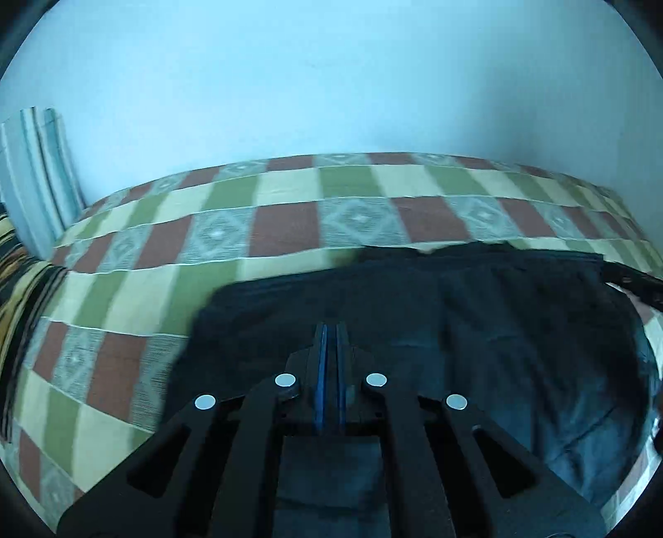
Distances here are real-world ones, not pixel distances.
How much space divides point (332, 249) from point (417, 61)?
445 millimetres

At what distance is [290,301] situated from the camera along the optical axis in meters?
0.216

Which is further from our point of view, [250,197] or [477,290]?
[250,197]

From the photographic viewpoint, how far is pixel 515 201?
0.367 metres

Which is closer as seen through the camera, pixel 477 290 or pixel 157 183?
pixel 477 290

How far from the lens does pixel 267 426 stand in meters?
0.055

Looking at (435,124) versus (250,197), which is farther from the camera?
(435,124)

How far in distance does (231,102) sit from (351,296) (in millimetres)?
485

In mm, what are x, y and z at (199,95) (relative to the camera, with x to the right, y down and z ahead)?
(-285, -372, 405)

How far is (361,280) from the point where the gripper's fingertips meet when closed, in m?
0.109

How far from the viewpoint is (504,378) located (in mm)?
157

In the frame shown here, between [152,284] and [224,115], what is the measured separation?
0.389m

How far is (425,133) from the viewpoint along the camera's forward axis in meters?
0.485

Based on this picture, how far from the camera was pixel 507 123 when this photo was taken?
44.3 cm

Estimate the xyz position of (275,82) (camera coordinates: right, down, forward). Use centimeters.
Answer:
(-11.3, -37.5, 40.8)

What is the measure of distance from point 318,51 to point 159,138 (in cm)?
41.4

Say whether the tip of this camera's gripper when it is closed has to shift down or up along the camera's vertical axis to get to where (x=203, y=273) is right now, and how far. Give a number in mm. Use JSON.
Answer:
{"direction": "up", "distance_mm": 28}

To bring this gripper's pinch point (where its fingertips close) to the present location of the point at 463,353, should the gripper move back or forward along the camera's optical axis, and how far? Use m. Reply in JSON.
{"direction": "forward", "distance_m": 0.051}

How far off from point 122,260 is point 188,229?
131 mm

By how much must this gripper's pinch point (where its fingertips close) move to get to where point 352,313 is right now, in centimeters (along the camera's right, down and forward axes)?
(1.7, 0.2, 7.7)

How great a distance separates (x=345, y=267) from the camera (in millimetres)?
247

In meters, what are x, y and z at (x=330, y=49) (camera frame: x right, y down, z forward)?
(-0.003, -0.427, 0.365)

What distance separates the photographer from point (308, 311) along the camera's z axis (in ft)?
0.679

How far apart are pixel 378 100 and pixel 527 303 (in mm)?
462

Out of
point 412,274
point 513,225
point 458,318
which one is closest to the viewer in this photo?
point 458,318

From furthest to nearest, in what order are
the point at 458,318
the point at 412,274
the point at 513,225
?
the point at 513,225
the point at 412,274
the point at 458,318

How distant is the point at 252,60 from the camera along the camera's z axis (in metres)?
0.369
